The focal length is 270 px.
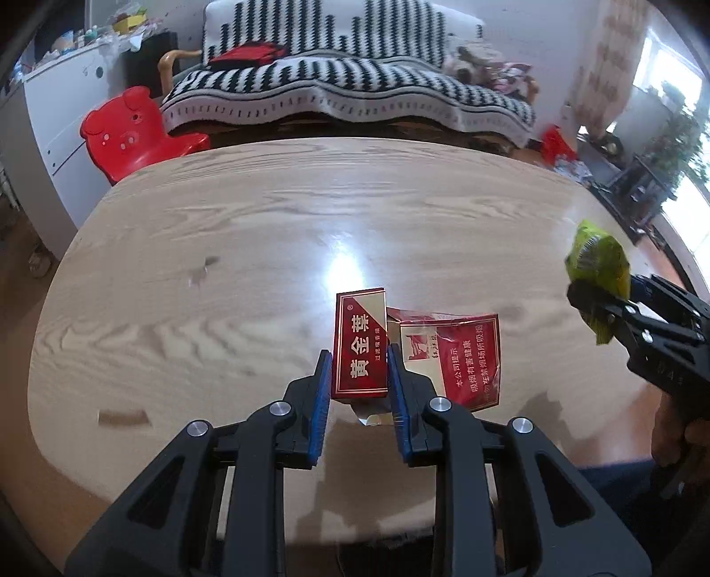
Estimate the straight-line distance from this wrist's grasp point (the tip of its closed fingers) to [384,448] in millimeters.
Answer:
95

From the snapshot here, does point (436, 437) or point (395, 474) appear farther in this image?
point (395, 474)

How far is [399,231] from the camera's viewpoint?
0.998 feet

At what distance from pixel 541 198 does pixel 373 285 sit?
16.15 inches

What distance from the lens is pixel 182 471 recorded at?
0.153 ft

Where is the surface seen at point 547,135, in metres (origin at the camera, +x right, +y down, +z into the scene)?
(1.666, -1.322, 1.663)

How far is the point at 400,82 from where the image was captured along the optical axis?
798mm

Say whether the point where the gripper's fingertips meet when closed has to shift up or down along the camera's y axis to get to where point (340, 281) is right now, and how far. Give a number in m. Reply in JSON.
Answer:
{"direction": "up", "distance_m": 0.040}

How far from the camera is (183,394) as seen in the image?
175mm

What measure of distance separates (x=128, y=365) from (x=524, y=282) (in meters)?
0.43

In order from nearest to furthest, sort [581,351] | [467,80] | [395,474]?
1. [395,474]
2. [581,351]
3. [467,80]

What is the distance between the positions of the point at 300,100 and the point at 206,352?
0.93 m

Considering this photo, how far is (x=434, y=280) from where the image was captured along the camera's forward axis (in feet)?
0.88

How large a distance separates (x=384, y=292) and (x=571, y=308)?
0.29 metres

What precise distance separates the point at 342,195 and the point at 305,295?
0.16 metres

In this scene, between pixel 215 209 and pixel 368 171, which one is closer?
pixel 215 209

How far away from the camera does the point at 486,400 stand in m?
0.13

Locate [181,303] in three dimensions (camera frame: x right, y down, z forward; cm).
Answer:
(-16.7, 1.5, 22.2)

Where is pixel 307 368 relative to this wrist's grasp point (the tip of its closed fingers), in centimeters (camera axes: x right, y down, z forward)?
(-3.8, 2.8, 7.4)

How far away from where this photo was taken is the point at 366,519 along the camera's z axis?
139 mm

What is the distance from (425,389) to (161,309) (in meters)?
0.25

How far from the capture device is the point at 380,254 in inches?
11.03

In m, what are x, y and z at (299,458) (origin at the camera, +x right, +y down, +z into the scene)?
(-0.016, 0.048, 0.064)

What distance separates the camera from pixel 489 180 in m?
0.41

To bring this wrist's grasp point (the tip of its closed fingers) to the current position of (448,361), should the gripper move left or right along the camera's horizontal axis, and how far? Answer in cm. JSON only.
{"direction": "right", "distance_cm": 4.9}

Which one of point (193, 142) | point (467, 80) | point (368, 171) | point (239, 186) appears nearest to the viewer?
point (239, 186)

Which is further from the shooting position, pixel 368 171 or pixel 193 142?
pixel 193 142
